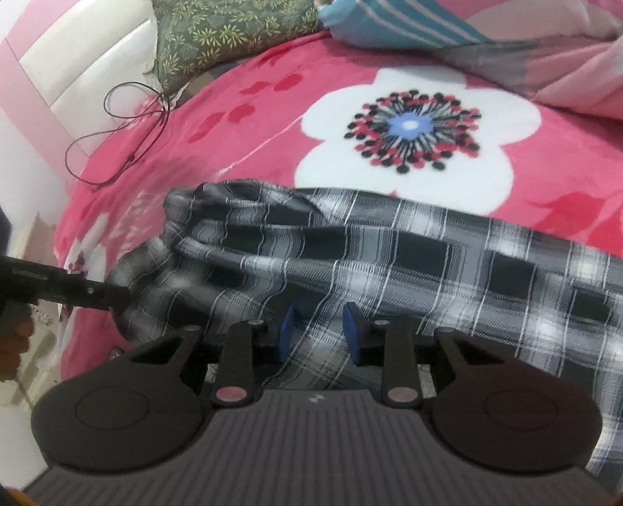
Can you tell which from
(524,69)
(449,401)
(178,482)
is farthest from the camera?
(524,69)

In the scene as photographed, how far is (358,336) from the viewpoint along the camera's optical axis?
4.10 inches

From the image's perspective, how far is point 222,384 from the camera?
6.4 centimetres

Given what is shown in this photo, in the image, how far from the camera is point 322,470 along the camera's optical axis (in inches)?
1.56

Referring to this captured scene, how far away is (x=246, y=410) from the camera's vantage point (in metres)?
0.06

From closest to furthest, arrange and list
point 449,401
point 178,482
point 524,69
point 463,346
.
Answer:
point 178,482 → point 449,401 → point 463,346 → point 524,69

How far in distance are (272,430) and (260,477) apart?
12 millimetres

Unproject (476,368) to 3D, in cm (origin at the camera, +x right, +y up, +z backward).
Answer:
(4.2, -2.6, -6.5)

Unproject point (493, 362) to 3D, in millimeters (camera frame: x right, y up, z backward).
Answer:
(51, -27, -70)

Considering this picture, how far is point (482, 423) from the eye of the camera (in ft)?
0.15

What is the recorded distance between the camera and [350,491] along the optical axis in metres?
0.04

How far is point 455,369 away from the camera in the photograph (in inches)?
2.62

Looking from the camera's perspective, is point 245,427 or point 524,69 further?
point 524,69

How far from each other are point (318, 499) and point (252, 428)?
0.066 feet

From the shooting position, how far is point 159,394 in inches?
2.13

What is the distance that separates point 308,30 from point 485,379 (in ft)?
2.07

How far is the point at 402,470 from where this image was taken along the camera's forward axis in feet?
0.13

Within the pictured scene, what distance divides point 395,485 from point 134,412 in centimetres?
5.3

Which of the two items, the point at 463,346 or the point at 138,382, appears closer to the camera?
the point at 138,382

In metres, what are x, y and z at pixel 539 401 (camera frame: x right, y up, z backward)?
(0.052, -0.031, -0.048)

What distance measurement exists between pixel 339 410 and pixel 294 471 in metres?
0.02

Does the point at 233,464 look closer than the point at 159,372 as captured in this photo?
Yes
